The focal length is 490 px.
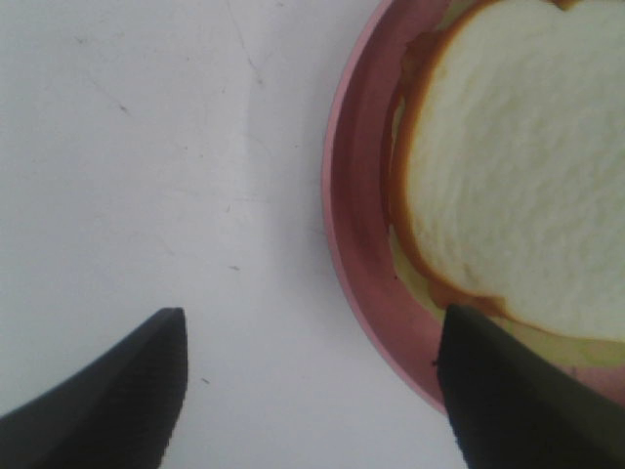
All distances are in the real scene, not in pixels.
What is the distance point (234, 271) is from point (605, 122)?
0.152 metres

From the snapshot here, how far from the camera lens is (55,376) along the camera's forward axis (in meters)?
0.233

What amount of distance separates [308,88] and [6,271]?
161 mm

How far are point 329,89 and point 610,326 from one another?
0.444 ft

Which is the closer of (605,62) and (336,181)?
(605,62)

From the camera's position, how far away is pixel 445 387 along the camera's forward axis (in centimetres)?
11.7

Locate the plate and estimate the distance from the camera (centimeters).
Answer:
(355, 244), 19.8 centimeters

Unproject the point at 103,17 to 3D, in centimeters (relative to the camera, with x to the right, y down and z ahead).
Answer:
(-8.9, -8.4, 20.9)

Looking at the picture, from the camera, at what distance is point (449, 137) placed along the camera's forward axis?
15.1 cm

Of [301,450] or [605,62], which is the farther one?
[301,450]

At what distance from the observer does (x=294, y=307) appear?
0.727ft

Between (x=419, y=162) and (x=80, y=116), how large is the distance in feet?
0.495

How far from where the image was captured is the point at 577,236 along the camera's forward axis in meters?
0.155

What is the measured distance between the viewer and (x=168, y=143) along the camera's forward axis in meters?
0.214

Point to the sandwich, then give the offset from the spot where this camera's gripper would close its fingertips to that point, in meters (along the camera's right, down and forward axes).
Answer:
(527, 166), offset (0.066, -0.047, 0.031)

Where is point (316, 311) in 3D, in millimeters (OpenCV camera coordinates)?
(2, 43, 221)

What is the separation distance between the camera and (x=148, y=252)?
222 millimetres

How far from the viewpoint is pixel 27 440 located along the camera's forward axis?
65 millimetres

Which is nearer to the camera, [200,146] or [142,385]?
[142,385]
